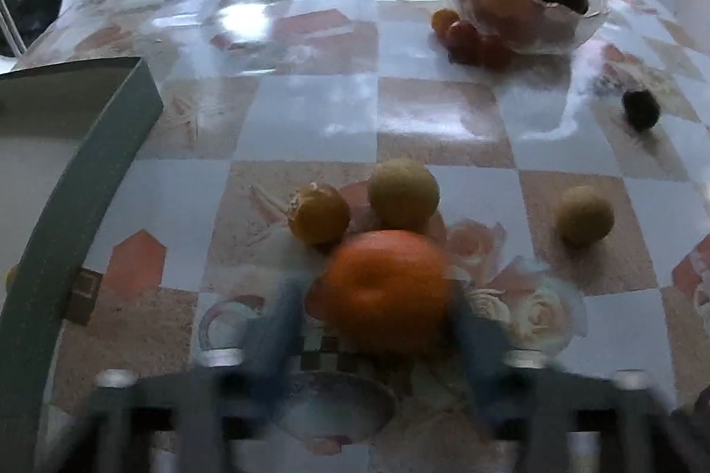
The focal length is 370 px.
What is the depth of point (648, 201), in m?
0.158
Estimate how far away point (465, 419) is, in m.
0.104
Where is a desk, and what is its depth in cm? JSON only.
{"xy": [310, 120], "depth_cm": 17.7}
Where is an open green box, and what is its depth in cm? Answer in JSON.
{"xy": [68, 204], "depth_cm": 11.2}
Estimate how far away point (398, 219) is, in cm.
13.5
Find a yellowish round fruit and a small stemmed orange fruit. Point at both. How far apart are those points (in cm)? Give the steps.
Yellowish round fruit: at (404, 194), depth: about 13.1 cm
Small stemmed orange fruit: at (319, 213), depth: about 12.7 cm
Difference across the image: about 3.1 cm
Depth difference = 13.1 - 12.7 = 0.4 cm
Straight-line distance = sqrt(difference across the image^2 + depth difference^2) = sqrt(3.1^2 + 0.4^2) = 3.1 cm
